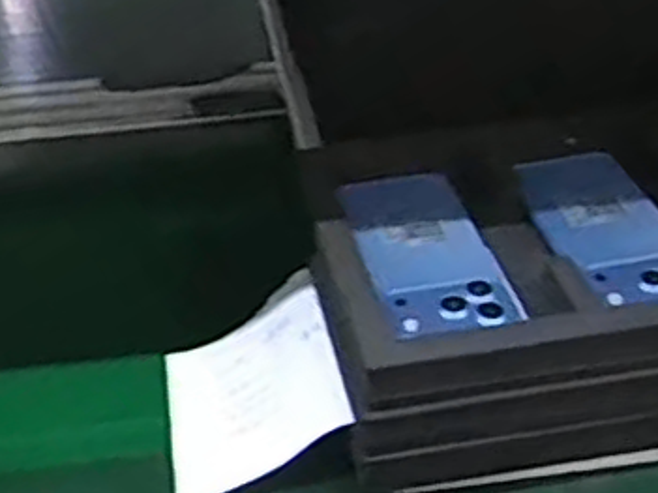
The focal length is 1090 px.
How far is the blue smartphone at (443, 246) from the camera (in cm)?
63.0
